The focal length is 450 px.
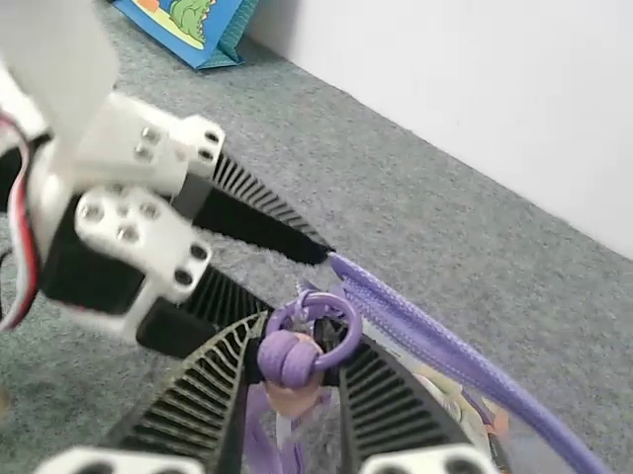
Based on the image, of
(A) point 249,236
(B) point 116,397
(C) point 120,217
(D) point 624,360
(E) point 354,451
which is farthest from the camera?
(D) point 624,360

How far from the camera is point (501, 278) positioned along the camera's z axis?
1.368ft

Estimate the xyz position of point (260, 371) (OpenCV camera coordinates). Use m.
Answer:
(-0.013, 0.036, 0.116)

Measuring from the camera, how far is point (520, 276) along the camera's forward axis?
425 millimetres

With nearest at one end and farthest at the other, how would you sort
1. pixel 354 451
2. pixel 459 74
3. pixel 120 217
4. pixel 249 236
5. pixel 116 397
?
1. pixel 354 451
2. pixel 120 217
3. pixel 249 236
4. pixel 116 397
5. pixel 459 74

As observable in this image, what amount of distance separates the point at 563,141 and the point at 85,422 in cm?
50.3

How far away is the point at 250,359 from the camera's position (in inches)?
4.59

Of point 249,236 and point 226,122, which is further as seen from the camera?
point 226,122

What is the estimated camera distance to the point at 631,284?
44.6 cm

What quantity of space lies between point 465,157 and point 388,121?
10.4 centimetres

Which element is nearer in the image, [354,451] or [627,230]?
[354,451]

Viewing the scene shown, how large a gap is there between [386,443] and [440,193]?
1.402ft

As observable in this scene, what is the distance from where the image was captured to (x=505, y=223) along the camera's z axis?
47.0cm

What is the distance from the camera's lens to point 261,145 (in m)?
0.478

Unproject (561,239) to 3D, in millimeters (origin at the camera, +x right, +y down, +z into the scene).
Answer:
(260, 7, 469)

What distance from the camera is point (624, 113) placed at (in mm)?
431

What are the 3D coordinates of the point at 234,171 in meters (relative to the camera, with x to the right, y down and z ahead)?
(-0.031, -0.025, 0.183)

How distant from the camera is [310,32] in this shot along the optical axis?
585mm

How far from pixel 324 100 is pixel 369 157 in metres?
0.118

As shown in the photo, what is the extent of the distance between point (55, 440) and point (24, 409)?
29mm

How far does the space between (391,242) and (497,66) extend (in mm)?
237

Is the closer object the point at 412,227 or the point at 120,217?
the point at 120,217

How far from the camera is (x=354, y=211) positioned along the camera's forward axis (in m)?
0.436
